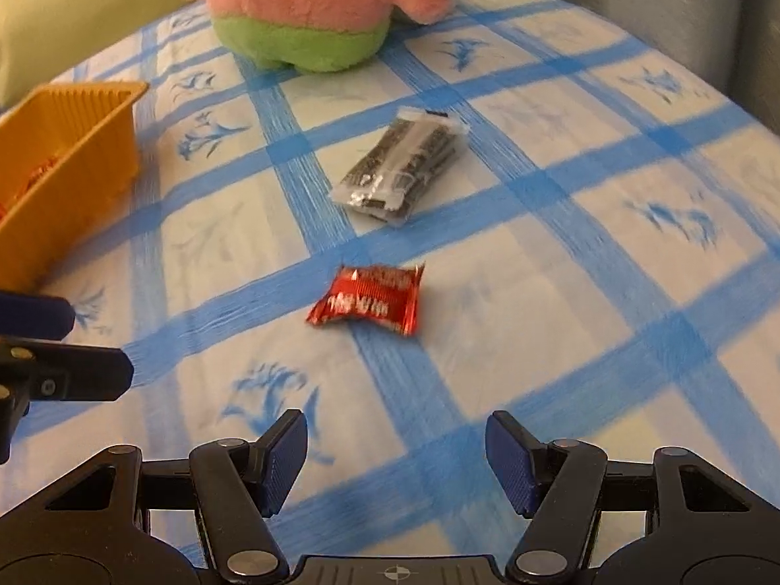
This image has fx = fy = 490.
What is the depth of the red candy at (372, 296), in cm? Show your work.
Physical size ≈ 4.1 cm
Endpoints: (327, 291), (417, 301)
Apparent size = sqrt((417 - 327)^2 + (301 - 291)^2) = 91 px
Depth = focal length * physical size / apparent size = 490 * 4.1 / 91 = 22.1 cm
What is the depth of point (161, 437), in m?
0.204
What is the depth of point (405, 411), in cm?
19.5
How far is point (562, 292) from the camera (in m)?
0.218
